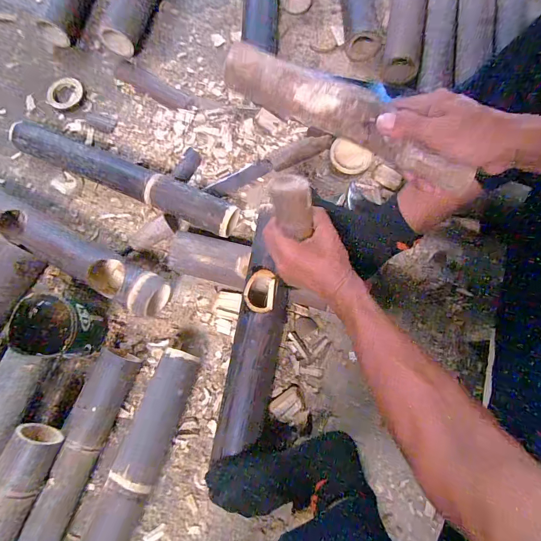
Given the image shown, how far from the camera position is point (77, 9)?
78.0cm

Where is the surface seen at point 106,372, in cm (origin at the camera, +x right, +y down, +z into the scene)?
(-27.7, 17.1, 57.5)

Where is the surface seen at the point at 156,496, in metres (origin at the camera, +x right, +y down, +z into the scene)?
(-0.187, 0.371, 0.560)

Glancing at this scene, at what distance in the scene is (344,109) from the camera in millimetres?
348

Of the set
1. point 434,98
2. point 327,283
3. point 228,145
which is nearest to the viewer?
point 434,98

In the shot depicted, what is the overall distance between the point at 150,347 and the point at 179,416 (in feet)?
0.421

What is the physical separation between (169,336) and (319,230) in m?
0.348

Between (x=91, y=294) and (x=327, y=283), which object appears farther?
(x=91, y=294)

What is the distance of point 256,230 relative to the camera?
0.657 m

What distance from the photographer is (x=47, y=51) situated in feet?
2.497

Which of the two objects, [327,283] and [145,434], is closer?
[327,283]

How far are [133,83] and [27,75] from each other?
0.231 meters

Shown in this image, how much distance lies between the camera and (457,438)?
0.310m

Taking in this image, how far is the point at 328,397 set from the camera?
0.592m

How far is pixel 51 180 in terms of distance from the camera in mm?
689

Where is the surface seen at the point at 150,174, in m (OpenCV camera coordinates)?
(-0.222, -0.177, 0.633)

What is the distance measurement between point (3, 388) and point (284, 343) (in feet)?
1.463

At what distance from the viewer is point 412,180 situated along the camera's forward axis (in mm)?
374

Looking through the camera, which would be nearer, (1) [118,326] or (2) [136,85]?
(1) [118,326]

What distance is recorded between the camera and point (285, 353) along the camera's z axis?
1.991 feet

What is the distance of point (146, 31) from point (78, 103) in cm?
22.6

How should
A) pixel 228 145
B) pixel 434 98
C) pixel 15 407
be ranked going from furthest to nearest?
pixel 228 145 → pixel 15 407 → pixel 434 98

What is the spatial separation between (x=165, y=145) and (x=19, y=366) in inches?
18.70
